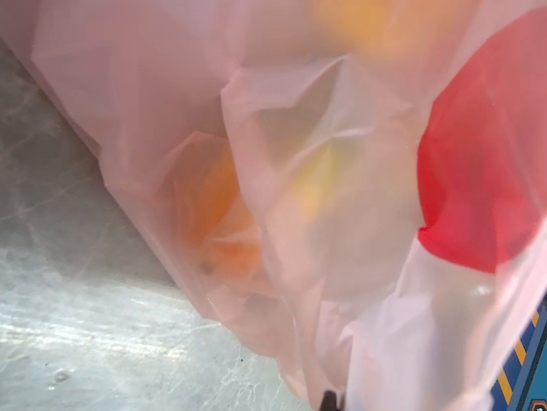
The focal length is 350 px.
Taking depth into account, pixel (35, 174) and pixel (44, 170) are 0.3 cm apart.
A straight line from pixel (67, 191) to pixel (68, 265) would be 2.7 cm long.
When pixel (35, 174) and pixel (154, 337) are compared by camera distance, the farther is pixel (154, 337).
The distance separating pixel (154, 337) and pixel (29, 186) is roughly 8.2 cm.
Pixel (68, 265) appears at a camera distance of 15.2 cm.
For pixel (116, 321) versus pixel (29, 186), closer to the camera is pixel (29, 186).
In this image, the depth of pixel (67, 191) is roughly 14.6 cm.
